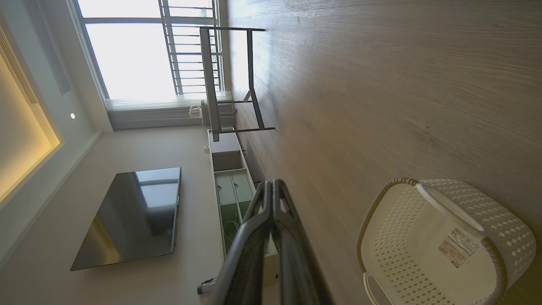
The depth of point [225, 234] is 165.8 cm.
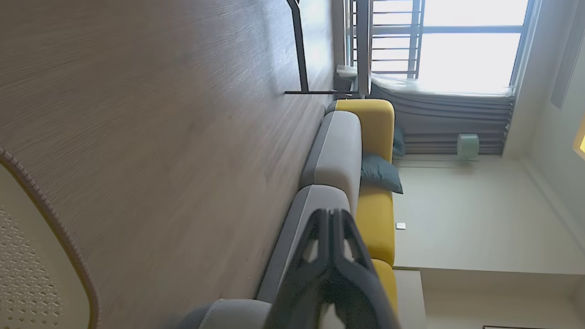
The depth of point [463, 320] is 209.0 cm.
